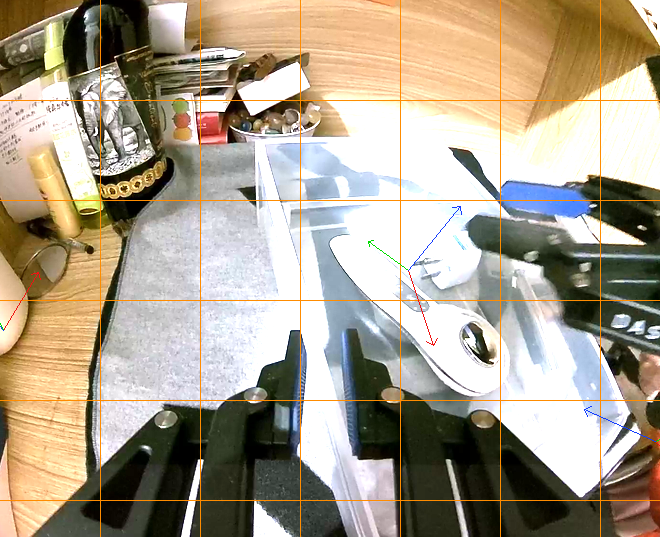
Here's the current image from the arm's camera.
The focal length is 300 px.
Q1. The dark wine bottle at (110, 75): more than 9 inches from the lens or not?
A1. Nope.

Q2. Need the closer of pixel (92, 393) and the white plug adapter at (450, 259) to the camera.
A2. Pixel (92, 393).

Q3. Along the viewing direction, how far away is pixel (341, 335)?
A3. 7.4 inches.

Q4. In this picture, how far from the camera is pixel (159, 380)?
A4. 5.8 inches.

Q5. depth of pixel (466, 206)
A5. 8.5 inches.

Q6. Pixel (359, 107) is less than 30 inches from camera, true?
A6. Yep.

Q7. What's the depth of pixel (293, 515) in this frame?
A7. 4.4 inches.

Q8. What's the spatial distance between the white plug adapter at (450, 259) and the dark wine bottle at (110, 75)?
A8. 10.8 inches.

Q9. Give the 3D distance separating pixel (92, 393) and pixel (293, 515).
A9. 5.7 inches.

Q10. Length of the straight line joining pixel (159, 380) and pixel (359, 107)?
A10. 15.8 inches.

